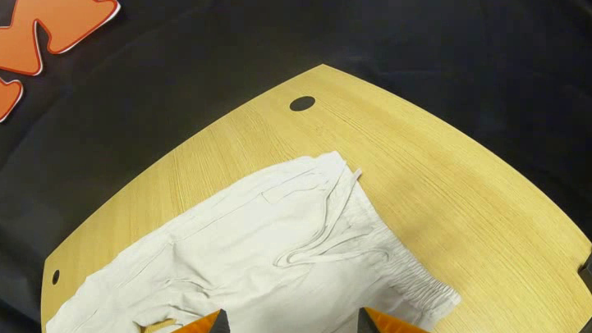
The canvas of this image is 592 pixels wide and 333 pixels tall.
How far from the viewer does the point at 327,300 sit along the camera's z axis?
0.218 meters

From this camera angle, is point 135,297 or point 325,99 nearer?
point 135,297

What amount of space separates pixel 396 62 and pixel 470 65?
0.205m

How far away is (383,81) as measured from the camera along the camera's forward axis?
653 millimetres

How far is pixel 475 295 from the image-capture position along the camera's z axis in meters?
0.174

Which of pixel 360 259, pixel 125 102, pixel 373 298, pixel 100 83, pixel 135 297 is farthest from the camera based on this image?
pixel 125 102

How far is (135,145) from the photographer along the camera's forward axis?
0.511 metres

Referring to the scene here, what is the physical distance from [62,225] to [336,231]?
0.750m

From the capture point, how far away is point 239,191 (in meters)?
0.378

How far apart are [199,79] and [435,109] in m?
0.599

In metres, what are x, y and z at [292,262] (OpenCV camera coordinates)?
(-0.003, 0.117, 0.263)

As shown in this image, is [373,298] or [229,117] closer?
[373,298]

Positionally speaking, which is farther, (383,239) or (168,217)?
(168,217)

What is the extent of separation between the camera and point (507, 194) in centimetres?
23.5

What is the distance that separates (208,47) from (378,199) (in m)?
0.434

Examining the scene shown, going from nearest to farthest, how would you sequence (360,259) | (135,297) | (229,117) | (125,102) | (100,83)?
(360,259)
(135,297)
(100,83)
(125,102)
(229,117)

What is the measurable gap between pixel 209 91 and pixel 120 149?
248mm

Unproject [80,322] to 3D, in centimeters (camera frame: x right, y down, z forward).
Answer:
(-43.3, 33.0, 29.3)

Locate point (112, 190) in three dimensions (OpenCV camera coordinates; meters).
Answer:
(-0.471, 0.052, 0.550)

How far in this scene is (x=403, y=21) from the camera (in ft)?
1.698

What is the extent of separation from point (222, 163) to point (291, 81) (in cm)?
30.2

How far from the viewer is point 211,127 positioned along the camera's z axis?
585 mm

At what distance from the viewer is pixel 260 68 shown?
0.552 m
